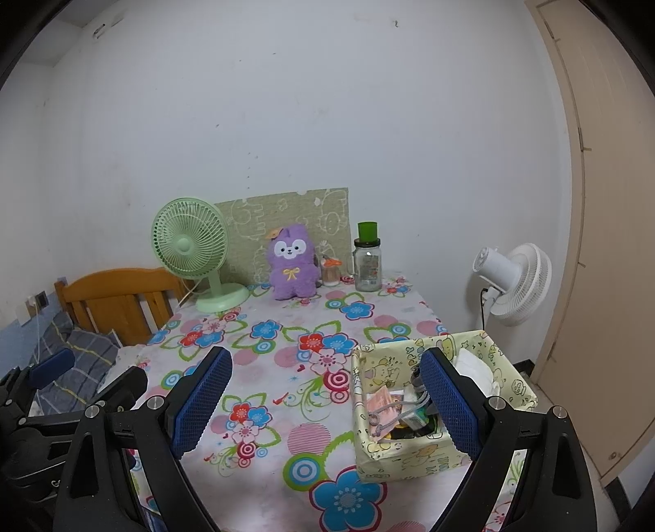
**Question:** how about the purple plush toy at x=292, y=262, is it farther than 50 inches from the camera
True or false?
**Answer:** False.

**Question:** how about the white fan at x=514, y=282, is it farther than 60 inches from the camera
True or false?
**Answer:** False.

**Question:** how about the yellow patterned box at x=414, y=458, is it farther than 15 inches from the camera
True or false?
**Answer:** False.

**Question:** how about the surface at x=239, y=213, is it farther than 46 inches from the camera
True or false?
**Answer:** False.

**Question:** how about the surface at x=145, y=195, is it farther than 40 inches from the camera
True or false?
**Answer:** False.

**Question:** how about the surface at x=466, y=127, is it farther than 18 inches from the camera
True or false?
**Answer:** True.

